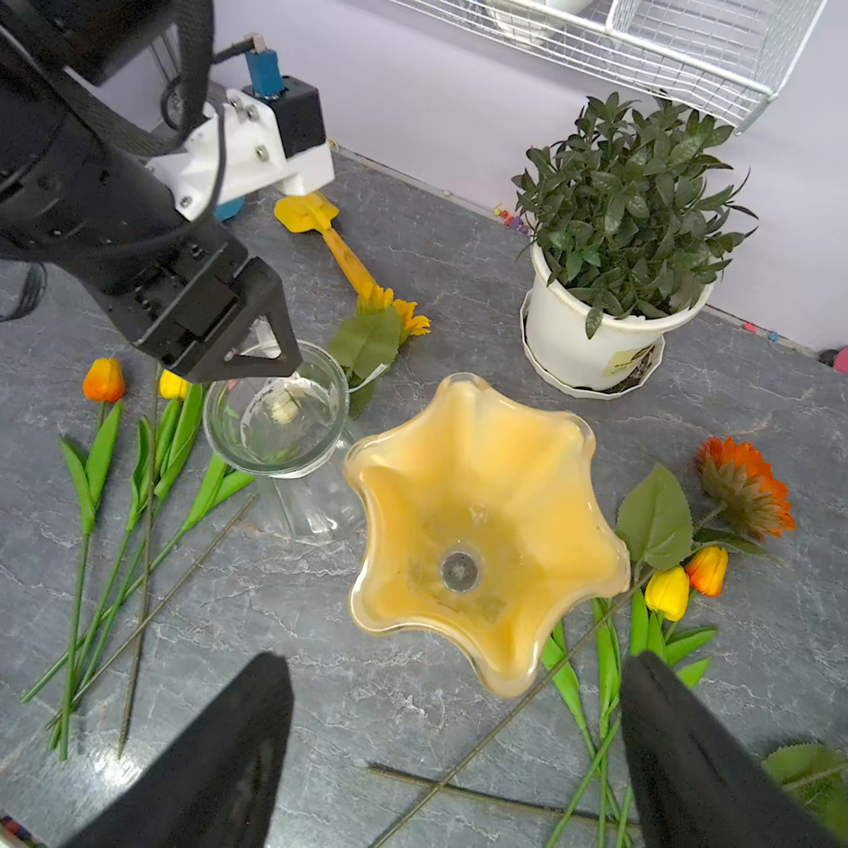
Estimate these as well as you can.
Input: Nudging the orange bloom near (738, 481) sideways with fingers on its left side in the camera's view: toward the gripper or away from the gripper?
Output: away from the gripper
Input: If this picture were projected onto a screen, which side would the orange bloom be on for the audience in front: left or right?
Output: right
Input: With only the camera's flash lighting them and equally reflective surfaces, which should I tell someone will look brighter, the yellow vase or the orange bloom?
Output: the yellow vase
